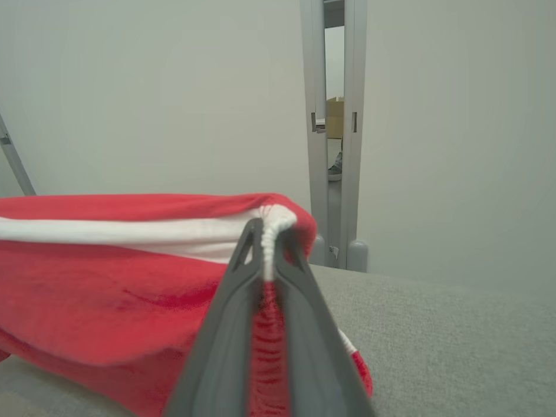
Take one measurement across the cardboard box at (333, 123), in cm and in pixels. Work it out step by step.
Real span ≈ 7.1 cm
Opposite edges: (333, 138), (335, 98)
Span in pixels = √((335 - 333)² + (138 - 98)²) = 40 px
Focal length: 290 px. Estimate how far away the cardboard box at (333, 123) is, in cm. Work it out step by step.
Depth = focal length · real span / span in pixels = 290 · 7.1 / 40 = 51.5 cm
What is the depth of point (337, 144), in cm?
54.1
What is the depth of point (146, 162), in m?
0.73
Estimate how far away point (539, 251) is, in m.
0.49
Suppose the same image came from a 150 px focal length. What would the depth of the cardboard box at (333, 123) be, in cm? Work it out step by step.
Depth = focal length · real span / span in pixels = 150 · 7.1 / 40 = 26.6 cm
